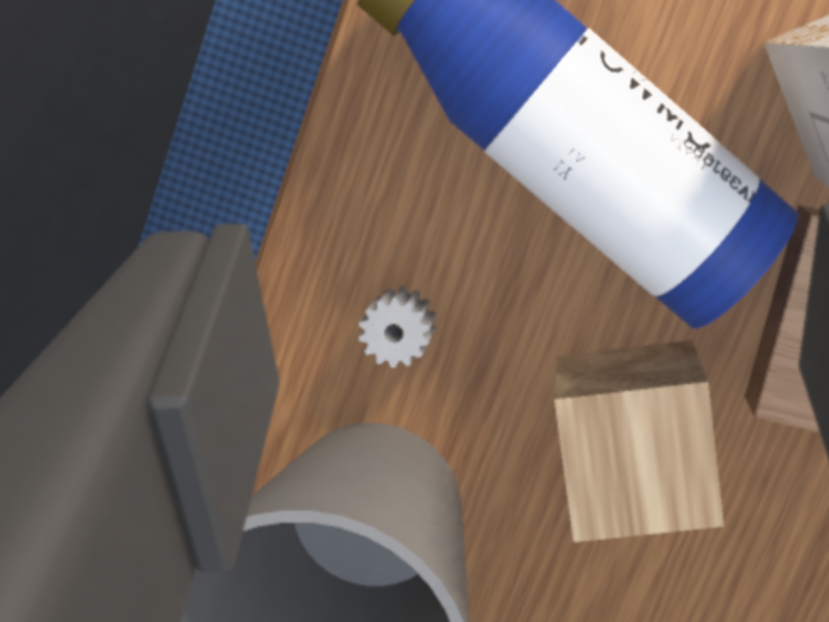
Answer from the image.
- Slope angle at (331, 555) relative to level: 0°
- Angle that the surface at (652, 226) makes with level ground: 15°
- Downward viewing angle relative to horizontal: 74°
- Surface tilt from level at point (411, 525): 83°
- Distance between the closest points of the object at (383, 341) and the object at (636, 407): 40 millimeters
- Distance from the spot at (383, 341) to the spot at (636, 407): 82 millimeters
